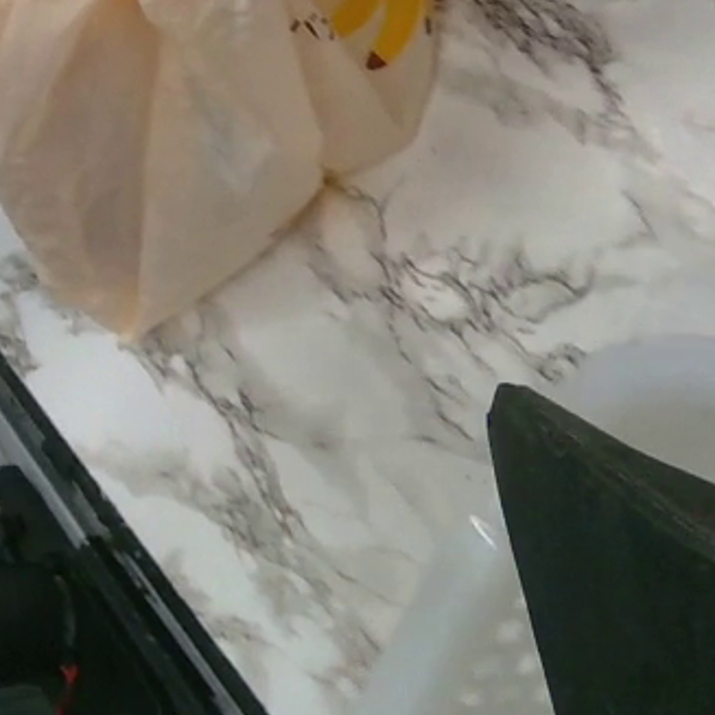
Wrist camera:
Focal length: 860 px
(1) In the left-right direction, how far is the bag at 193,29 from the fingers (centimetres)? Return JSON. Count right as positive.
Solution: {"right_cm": -1.6}
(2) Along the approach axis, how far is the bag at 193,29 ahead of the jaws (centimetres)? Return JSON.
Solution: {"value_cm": 14.6}
